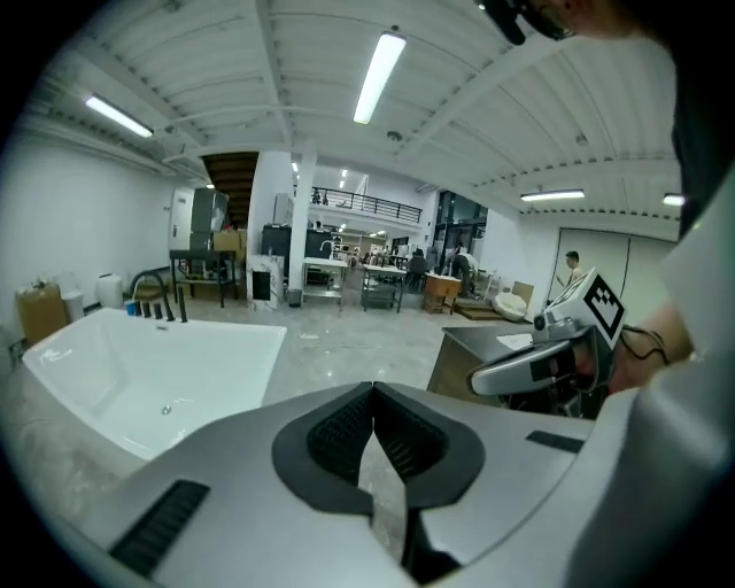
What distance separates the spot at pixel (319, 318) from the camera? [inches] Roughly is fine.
100
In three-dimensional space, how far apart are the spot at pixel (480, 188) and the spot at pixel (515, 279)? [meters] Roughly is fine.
2.66
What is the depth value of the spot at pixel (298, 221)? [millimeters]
2632
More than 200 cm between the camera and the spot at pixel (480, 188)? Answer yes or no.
Yes.
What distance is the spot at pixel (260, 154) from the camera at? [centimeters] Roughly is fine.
233
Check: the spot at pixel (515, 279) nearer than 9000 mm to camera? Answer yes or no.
Yes.
